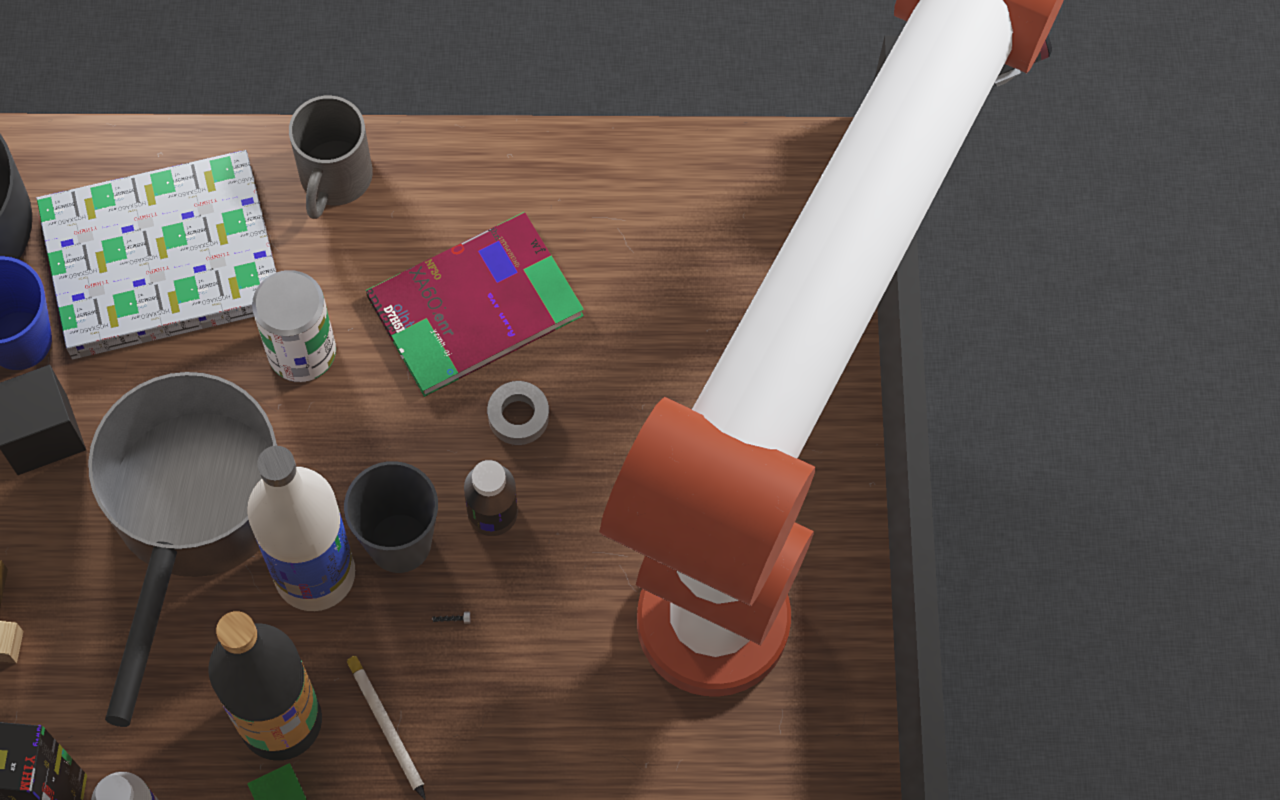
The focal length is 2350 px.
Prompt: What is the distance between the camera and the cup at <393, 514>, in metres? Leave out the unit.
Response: 2.21

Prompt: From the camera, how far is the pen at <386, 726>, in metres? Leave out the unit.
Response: 2.13

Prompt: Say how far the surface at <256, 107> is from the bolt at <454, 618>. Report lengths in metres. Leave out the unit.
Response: 1.35

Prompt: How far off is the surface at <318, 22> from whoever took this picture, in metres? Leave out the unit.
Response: 3.38

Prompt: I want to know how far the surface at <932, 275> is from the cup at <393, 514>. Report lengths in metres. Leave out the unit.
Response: 1.25

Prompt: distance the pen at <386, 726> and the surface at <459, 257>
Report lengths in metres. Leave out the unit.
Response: 0.47

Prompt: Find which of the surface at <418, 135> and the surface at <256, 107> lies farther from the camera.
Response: surface at <256, 107>

